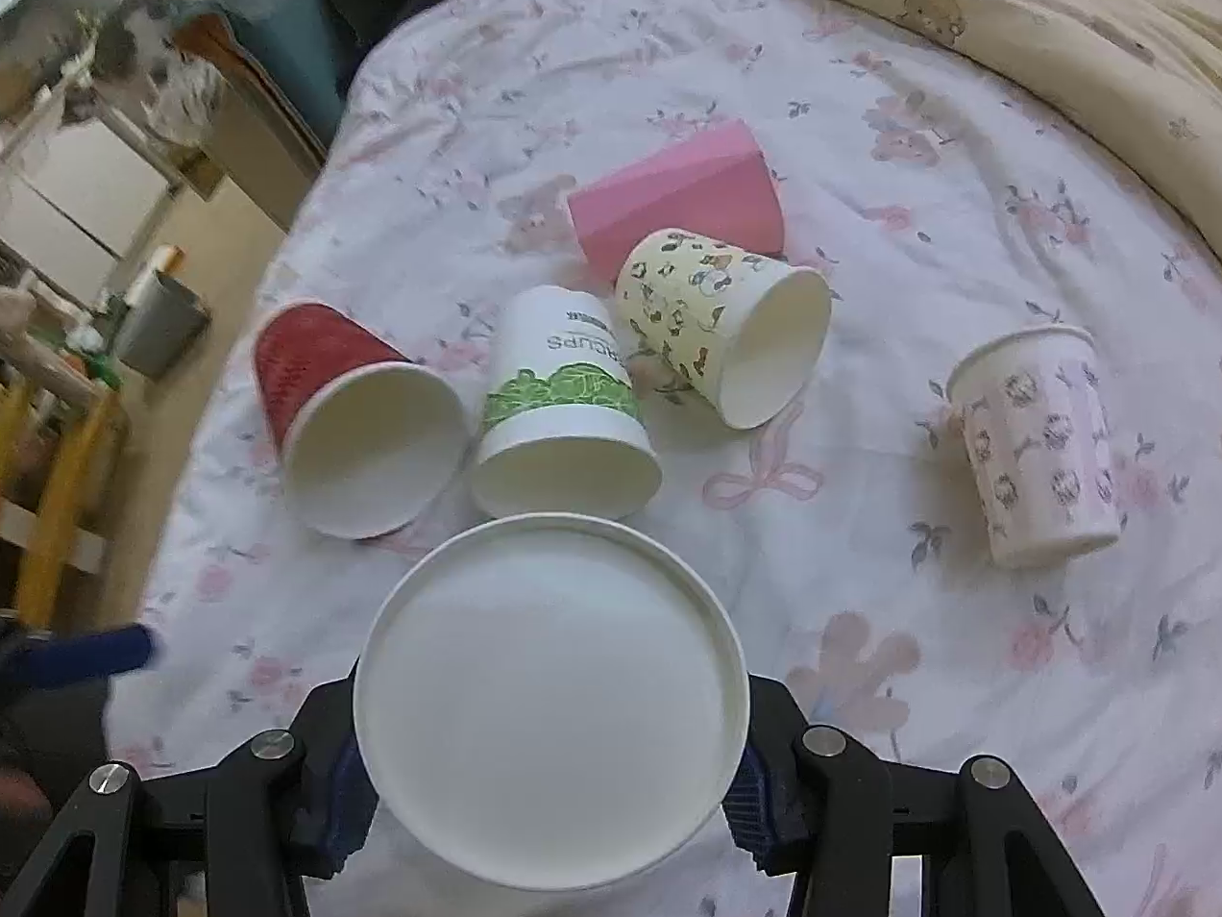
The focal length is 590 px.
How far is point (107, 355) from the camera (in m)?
1.585
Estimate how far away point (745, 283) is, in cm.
19.4
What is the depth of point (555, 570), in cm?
8.3
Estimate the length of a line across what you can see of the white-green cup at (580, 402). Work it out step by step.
True span ≈ 5.7 cm
Endpoints: (483, 399), (638, 405)
Span in pixels = √((638 - 483)² + (405 - 399)²) = 155 px
